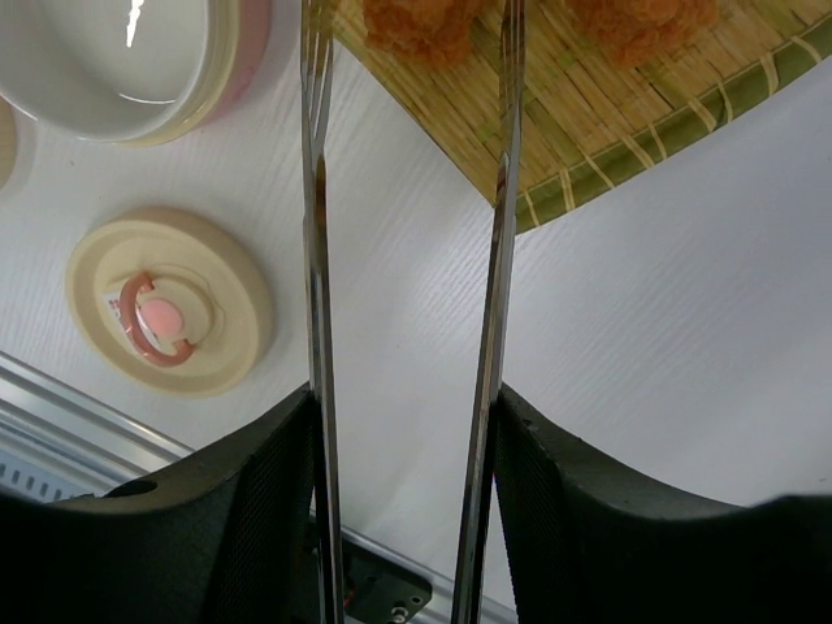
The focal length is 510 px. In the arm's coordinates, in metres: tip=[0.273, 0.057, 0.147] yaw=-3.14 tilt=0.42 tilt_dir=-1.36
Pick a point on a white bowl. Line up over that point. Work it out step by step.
White bowl: pixel (108, 70)
Spot straight below the gripper: (429, 240)
Offset right in the image ≈ -0.149 m
Offset up in the image ≈ 0.079 m
Image right, in the arm's axes = (cos(yaw), sin(yaw)) = (cos(-3.14), sin(-3.14)) = (-1.000, -0.002)
Image up, in the arm's axes = (-sin(yaw), cos(yaw)) = (0.002, -1.000)
Move = offset right × image right + offset up × image up = -0.149 × (-1.000, -0.002) + 0.079 × (0.002, -1.000) = (0.149, -0.079) m
Goal = tip + move = (0.273, 0.057) + (0.149, -0.079) = (0.422, -0.022) m
Distance to move = √(0.149² + (-0.079)²) = 0.169 m
Lined up before moving (within 0.02 m)? 0.169 ≥ 0.02, so no
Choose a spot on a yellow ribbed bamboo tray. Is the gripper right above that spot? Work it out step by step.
Yellow ribbed bamboo tray: pixel (599, 122)
Spot straight below the gripper: (429, 240)
Offset right in the image ≈ 0.071 m
Offset up in the image ≈ 0.063 m
Image right, in the arm's axes = (cos(yaw), sin(yaw)) = (cos(-3.14), sin(-3.14)) = (-1.000, -0.002)
Image up, in the arm's axes = (-sin(yaw), cos(yaw)) = (0.002, -1.000)
Move = offset right × image right + offset up × image up = 0.071 × (-1.000, -0.002) + 0.063 × (0.002, -1.000) = (-0.071, -0.063) m
Goal = tip + move = (0.273, 0.057) + (-0.071, -0.063) = (0.202, -0.006) m
Distance to move = √((-0.071)² + (-0.063)²) = 0.095 m
Lined up (within 0.02 m)? 0.095 ≥ 0.02, so no
